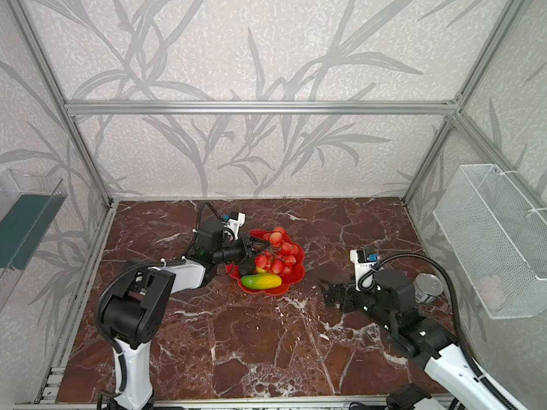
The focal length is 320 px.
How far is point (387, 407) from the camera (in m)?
0.678
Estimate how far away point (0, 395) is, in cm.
73.8
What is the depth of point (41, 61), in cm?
83.6
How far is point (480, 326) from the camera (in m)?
0.913
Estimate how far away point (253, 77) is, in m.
0.922
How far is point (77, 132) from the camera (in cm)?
101.2
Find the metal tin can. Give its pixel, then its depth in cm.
(426, 285), 94.0 cm
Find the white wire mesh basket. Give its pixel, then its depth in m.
(512, 273), 0.777 m
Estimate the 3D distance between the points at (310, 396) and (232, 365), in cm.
21.3
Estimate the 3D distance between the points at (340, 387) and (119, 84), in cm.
103.9
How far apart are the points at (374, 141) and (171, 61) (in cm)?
70.7
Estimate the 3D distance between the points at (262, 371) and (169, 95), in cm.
83.6
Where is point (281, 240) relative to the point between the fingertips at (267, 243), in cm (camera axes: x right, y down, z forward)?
4.3, -0.9, -0.1
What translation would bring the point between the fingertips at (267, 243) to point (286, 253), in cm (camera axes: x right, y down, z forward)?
5.6, 2.9, -0.2
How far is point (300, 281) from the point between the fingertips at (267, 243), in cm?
16.1
